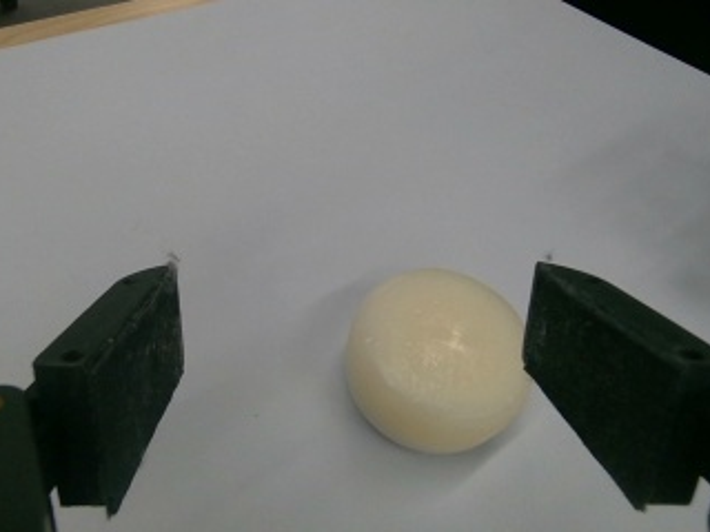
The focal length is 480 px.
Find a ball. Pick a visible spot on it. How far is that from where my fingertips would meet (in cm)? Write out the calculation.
Where the fingertips would meet: pixel (347, 293), depth ≈ 11.2 cm
Ball: pixel (438, 360), depth ≈ 15.9 cm
Forward = object depth - fingertip depth = 15.9 - 11.2 = 4.7 cm
Right of the fingertips ≈ 3.5 cm
Down from the fingertips ≈ 2.5 cm
Straight-line distance = √(forward² + right² + down²) = √(4.7² + 3.5² + 2.5²) = 6.4 cm
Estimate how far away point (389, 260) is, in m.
0.229
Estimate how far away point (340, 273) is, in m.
0.222
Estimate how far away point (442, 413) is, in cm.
15.4
